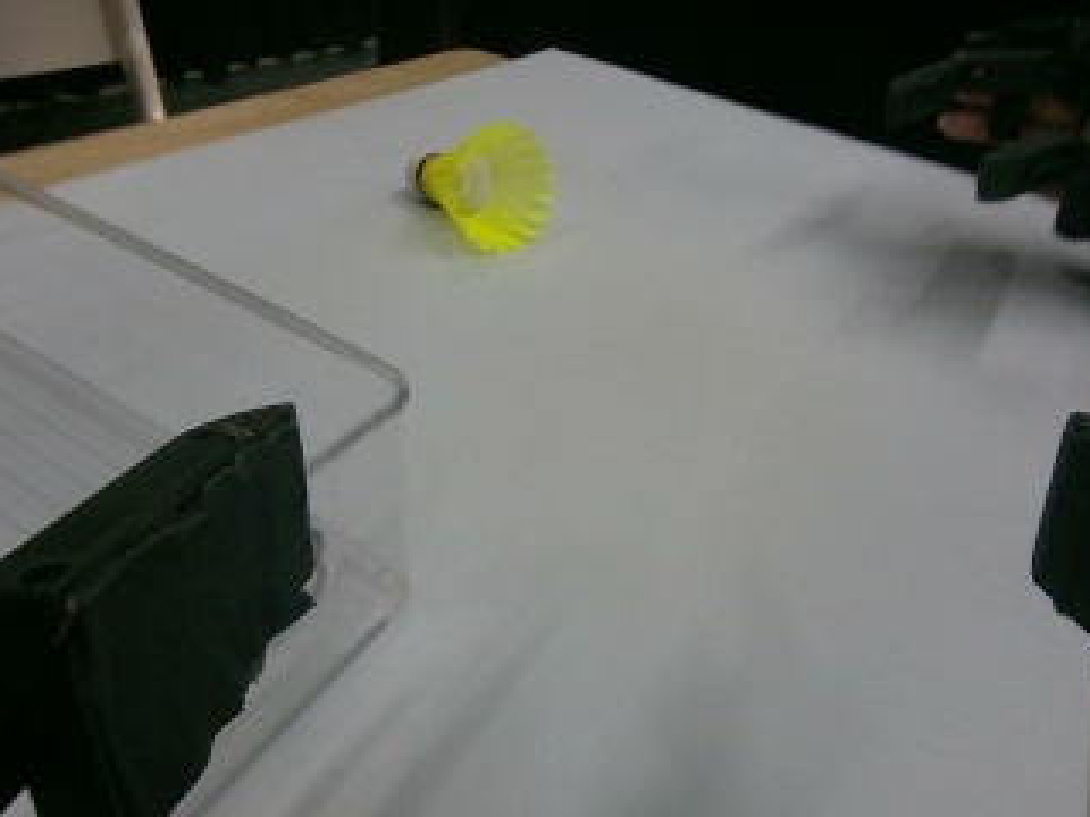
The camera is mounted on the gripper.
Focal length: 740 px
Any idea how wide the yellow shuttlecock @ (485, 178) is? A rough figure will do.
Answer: 6 cm
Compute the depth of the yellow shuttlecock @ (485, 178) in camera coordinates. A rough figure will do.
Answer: 38 cm
